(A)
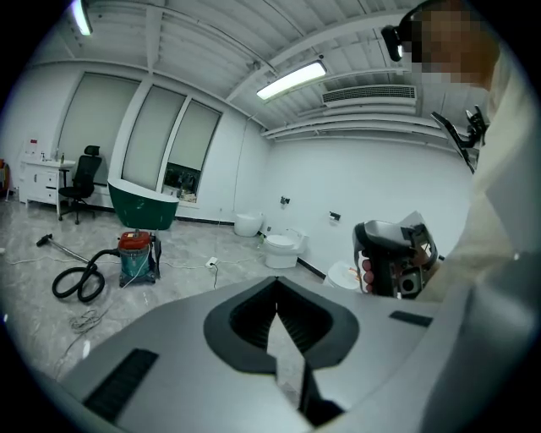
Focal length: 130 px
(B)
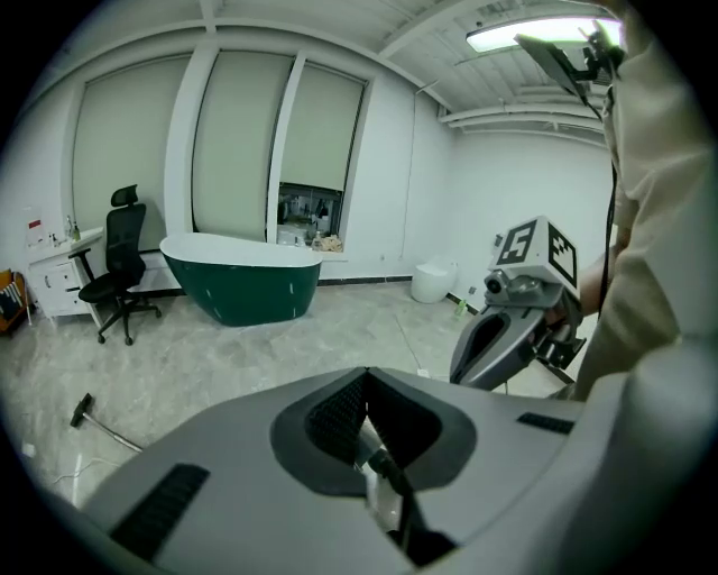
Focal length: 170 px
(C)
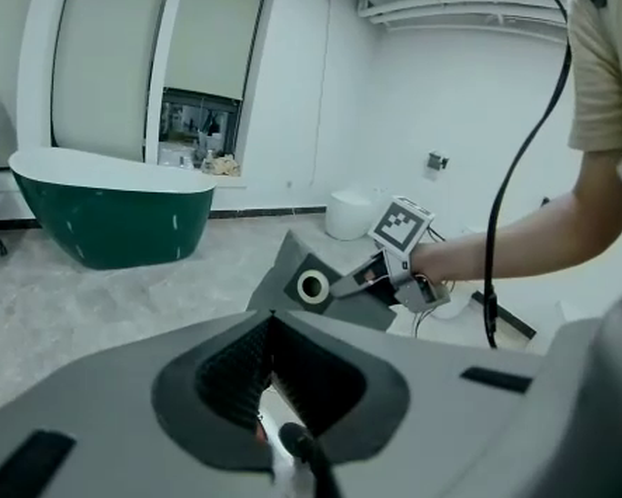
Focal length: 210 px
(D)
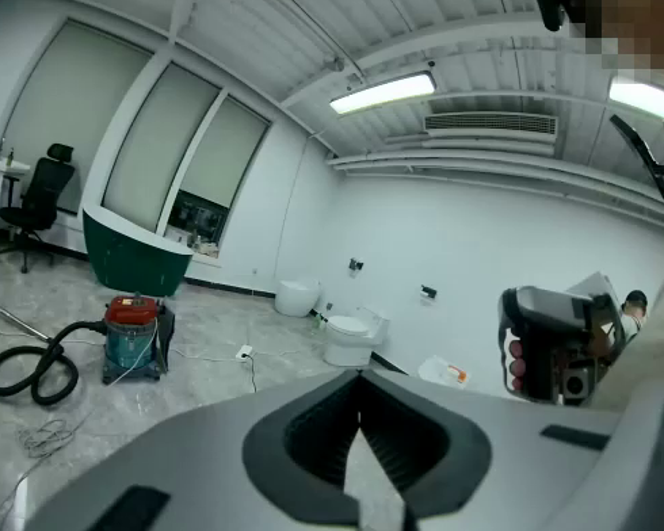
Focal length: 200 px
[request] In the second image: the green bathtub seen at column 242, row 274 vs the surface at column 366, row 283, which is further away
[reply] surface at column 366, row 283
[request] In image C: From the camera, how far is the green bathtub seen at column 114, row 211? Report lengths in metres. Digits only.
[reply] 0.75
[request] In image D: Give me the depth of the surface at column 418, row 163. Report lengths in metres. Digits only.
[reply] 2.31
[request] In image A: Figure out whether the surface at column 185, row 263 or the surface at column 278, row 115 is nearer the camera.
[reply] surface at column 185, row 263
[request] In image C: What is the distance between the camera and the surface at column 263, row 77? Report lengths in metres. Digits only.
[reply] 1.44
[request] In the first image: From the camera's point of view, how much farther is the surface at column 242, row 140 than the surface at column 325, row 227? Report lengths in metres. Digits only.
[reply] 0.72
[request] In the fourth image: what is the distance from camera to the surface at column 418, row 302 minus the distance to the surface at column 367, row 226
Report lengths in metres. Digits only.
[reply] -0.77
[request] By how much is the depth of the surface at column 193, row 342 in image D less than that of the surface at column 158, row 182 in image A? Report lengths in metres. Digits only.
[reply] 0.52
